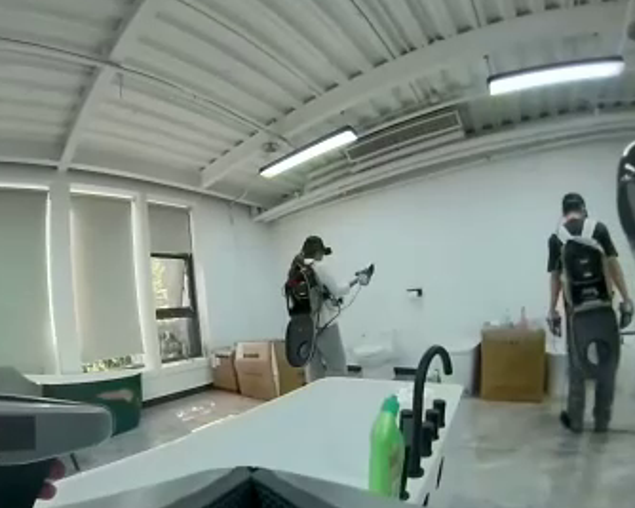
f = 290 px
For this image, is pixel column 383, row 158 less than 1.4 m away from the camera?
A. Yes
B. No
B. No
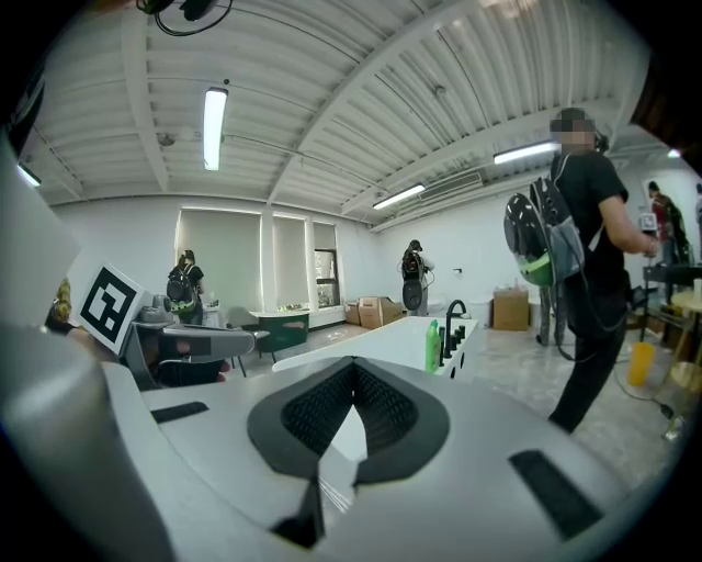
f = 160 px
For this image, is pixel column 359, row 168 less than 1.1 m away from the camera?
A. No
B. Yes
A. No
